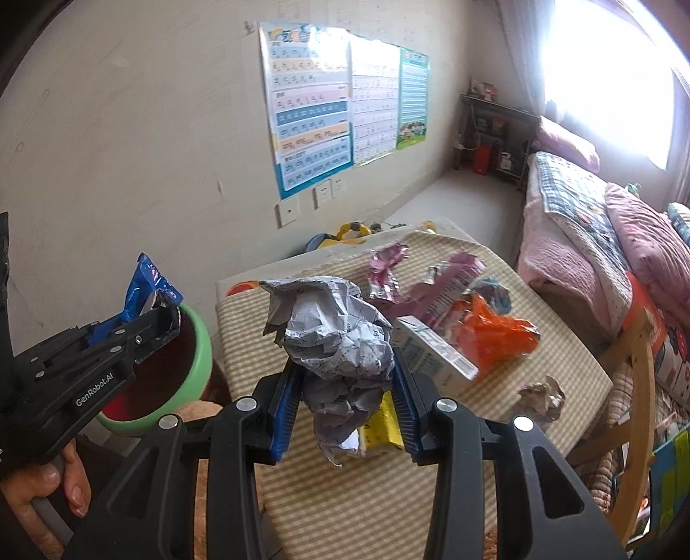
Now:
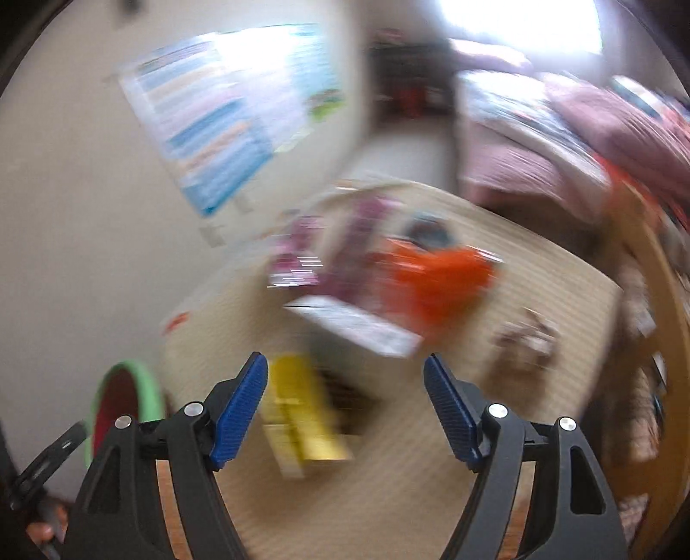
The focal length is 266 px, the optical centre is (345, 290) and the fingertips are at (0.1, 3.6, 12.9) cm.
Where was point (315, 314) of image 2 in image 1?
[414, 332]
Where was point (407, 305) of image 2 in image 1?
[470, 345]
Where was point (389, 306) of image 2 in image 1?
[457, 343]
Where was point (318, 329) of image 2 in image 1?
[417, 344]
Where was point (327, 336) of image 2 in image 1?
[425, 352]
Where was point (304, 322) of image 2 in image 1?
[404, 334]
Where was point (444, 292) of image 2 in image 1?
[499, 346]
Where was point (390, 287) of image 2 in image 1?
[461, 328]
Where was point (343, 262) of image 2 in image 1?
[434, 297]
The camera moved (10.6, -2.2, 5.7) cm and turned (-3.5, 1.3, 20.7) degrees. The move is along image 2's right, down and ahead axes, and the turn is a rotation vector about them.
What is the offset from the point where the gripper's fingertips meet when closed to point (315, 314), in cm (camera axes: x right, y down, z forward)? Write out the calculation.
Match in image 1: (414, 332)
Lens distortion: small
Corrected for the turn = (414, 332) rotated by (3.5, -1.3, -20.7) degrees = (415, 290)
Disparity in x = 415 - 315 = 100 px
Pixels from centre = 415 - 345 = 70 px
Depth = (focal length × move right - pixels from centre × move ahead) / disparity = (266 × 10.6 - 70 × 5.7) / 100 = (2819.6 - 399) / 100 = 2420.6 / 100 = 24.2 cm
Right of the camera = (x - centre x) × depth / focal length = (315 - 345) × 24.2 / 266 = -2.7 cm
Down from the camera = (y - centre y) × depth / focal length = (314 - 290) × 24.2 / 266 = 2.2 cm
Offset = (right, down, depth) - fingertips = (-2.7, 2.2, 24.2) - (0.1, 3.6, 12.9) = (-2.8, -1.4, 11.3) cm
Between the fingers? no
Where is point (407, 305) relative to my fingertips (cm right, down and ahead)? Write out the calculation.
Match in image 1: (470, 345)
Lens distortion: too large to triangulate
Depth by eye ≈ 26.6 cm
Right of the camera = (x - centre x) × depth / focal length = (407 - 345) × 26.6 / 266 = 6.2 cm
Down from the camera = (y - centre y) × depth / focal length = (305 - 290) × 26.6 / 266 = 1.5 cm
Offset = (right, down, depth) - fingertips = (6.2, 1.5, 26.6) - (0.1, 3.6, 12.9) = (6.1, -2.1, 13.7) cm
Between the fingers? no
